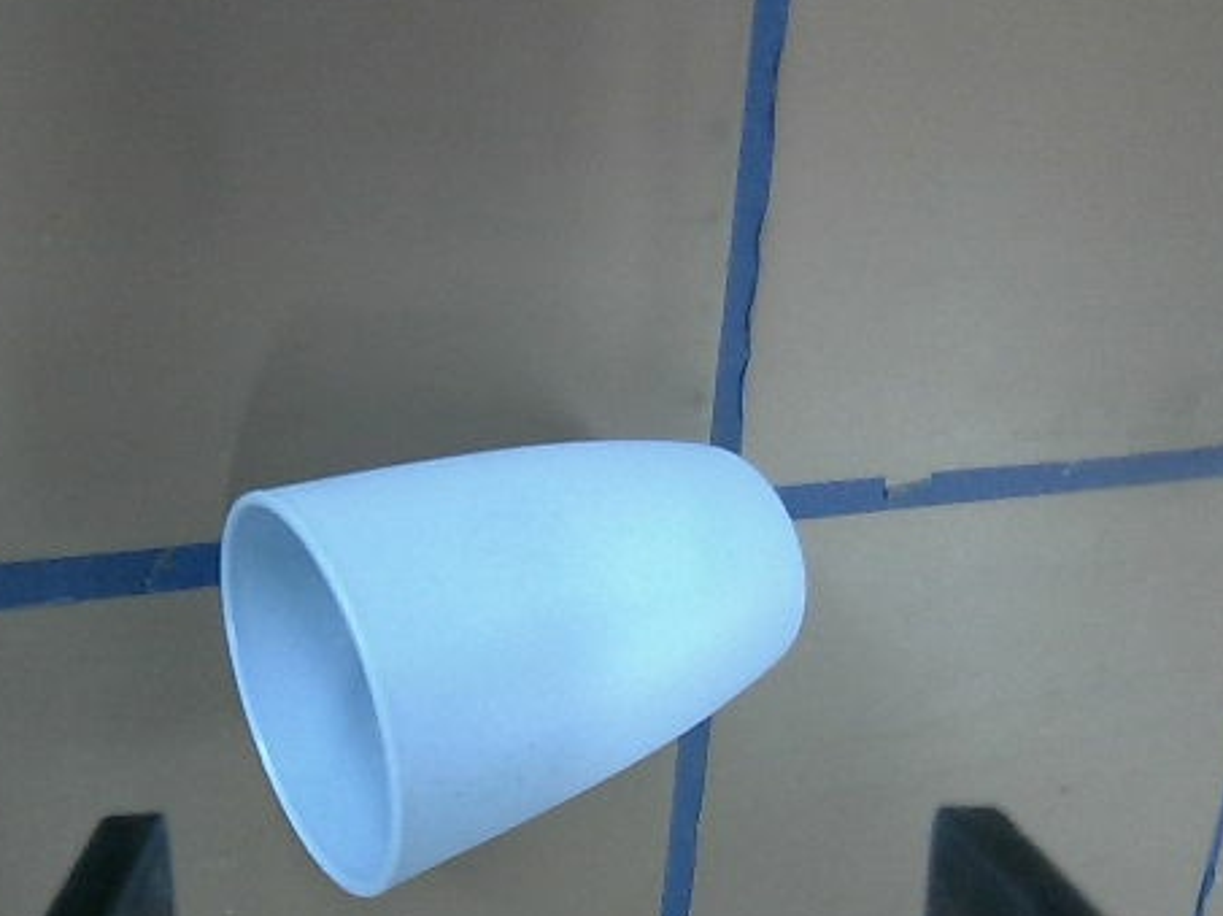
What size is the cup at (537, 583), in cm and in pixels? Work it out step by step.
Physical size ≈ 11.7 cm
Endpoints: (249, 725), (758, 475)
Size in pixels = √((758 - 249)² + (725 - 475)²) = 567 px
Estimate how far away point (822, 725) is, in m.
0.358
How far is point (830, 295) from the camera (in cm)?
31.6
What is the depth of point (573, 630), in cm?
22.6
